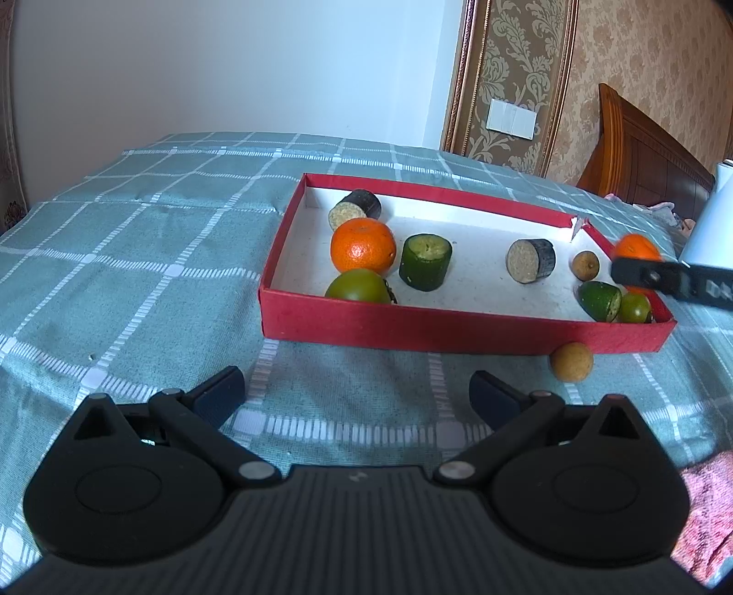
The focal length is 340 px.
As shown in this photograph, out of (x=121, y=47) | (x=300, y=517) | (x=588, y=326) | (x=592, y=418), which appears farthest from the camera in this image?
(x=121, y=47)

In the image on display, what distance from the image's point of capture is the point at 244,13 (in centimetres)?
58.1

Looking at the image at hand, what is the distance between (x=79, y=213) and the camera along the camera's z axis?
275 millimetres

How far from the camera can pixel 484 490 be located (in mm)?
57

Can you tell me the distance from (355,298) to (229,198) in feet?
0.74

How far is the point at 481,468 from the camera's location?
0.06 meters

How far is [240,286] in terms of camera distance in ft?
0.70

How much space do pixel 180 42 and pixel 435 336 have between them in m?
0.88

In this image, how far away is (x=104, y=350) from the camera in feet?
0.49

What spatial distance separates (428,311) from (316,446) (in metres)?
0.08

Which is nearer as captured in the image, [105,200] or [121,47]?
[105,200]

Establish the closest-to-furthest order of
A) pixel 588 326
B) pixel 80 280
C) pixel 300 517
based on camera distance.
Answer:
pixel 300 517 < pixel 588 326 < pixel 80 280

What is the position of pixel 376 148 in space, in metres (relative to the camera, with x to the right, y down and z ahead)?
(0.034, -0.253, 0.576)

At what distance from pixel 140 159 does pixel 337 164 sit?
319mm

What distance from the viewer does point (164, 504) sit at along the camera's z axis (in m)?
0.04

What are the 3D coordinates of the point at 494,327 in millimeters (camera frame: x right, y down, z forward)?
(73, 20, 171)

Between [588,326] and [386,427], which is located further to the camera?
[588,326]

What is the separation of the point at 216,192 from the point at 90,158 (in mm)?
709

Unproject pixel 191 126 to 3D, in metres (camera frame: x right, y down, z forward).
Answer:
(-0.421, -0.414, 0.721)

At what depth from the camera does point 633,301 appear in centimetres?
21.3

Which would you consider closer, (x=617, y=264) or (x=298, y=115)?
(x=617, y=264)

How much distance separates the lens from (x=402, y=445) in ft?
0.45

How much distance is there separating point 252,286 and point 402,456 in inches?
5.51
